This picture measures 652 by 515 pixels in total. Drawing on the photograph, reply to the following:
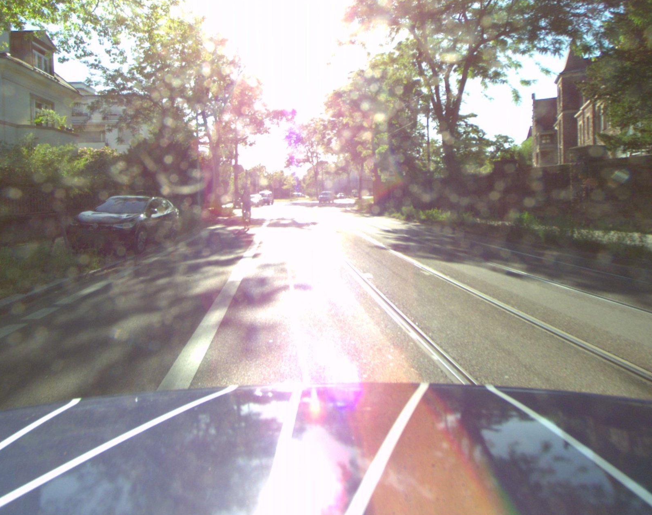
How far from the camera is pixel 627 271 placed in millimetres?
7933

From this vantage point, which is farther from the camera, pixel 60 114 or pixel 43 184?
pixel 60 114

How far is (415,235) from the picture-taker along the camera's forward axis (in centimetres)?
1446

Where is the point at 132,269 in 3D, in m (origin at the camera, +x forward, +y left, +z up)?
(8.85, 4.72, -0.28)

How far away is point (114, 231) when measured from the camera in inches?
362

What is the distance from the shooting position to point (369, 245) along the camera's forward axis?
1163cm

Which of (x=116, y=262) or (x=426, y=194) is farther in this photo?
(x=426, y=194)

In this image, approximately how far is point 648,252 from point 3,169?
53.7 ft

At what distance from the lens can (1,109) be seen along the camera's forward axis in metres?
15.6

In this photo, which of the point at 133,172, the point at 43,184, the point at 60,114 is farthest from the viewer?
the point at 133,172

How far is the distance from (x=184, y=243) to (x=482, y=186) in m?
15.1

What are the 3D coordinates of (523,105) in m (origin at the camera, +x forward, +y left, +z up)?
(16.88, -9.03, 7.04)

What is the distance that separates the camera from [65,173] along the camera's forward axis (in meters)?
16.9

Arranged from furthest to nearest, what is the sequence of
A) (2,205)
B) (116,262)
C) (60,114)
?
1. (60,114)
2. (2,205)
3. (116,262)

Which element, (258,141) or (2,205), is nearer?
(2,205)

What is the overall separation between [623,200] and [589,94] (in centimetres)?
677

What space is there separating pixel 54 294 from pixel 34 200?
7944 mm

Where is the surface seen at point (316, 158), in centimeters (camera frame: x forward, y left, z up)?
(7078, 206, 1939)

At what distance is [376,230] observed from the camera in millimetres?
16248

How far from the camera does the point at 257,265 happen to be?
890 cm

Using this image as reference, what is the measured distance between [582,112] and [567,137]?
7.37 metres

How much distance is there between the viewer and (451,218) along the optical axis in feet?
51.6

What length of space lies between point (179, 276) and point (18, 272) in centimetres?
283
